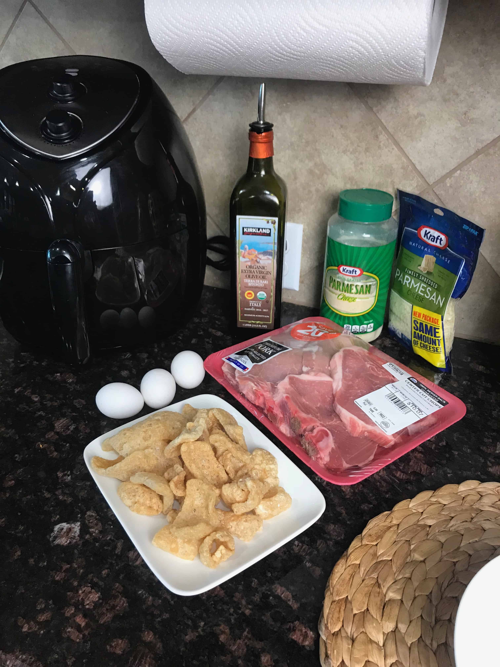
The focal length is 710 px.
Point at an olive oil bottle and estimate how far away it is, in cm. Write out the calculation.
Position in the image: (257, 235)
Edges: (253, 335), (263, 83)
Apparent size = √((263 - 253)² + (335 - 83)²) = 252 px
Physical size ≈ 32.6 cm
Distance from the camera = focal length · physical size / apparent size = 710 · 32.6 / 252 = 91.8 cm
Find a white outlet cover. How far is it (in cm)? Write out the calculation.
Position in the image: (292, 255)
Edges: (290, 289), (294, 222)
Apparent size = √((294 - 290)² + (289 - 222)²) = 67 px
Physical size ≈ 9.9 cm
Distance from the camera = focal length · physical size / apparent size = 710 · 9.9 / 67 = 104.9 cm
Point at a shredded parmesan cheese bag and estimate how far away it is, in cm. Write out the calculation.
Position in the image: (430, 277)
Edges: (425, 358), (435, 206)
Apparent size = √((435 - 425)² + (358 - 206)²) = 152 px
Physical size ≈ 19.6 cm
Distance from the camera = focal length · physical size / apparent size = 710 · 19.6 / 152 = 91.6 cm
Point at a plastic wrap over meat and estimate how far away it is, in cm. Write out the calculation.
Position in the image: (328, 397)
Edges: (211, 355), (432, 435)
Apparent size = √((432 - 211)² + (435 - 355)²) = 235 px
Physical size ≈ 28.6 cm
Distance from the camera = focal length · physical size / apparent size = 710 · 28.6 / 235 = 86.4 cm
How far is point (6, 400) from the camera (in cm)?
88.8
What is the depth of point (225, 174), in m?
1.05
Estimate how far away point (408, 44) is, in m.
0.72
